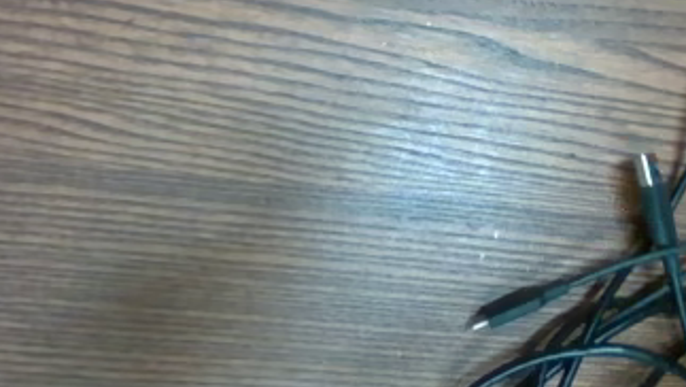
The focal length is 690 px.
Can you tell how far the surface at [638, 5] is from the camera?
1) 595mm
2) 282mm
2
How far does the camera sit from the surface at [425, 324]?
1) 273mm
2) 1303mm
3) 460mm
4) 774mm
1
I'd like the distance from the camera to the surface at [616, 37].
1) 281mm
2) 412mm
1
